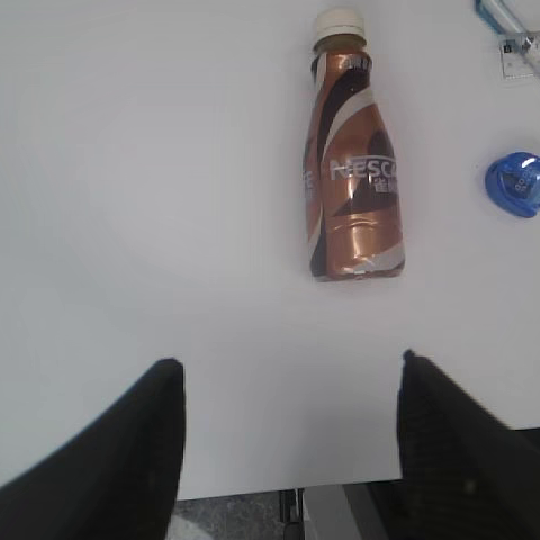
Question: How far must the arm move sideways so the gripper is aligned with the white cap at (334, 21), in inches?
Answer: It comes to 1.1 inches right.

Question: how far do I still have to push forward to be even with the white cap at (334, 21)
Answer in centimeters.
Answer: The white cap at (334, 21): 26.1 centimeters.

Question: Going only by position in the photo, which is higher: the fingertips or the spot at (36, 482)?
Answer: In the photo, the fingertips appear higher than the spot at (36, 482).

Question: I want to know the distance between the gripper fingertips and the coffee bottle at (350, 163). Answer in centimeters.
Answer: 21.4 centimeters, roughly.

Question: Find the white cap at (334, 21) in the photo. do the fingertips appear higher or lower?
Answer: In the photo, the fingertips appear lower than the white cap at (334, 21).

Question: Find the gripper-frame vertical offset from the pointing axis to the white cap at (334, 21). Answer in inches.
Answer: It's 3.2 inches up.

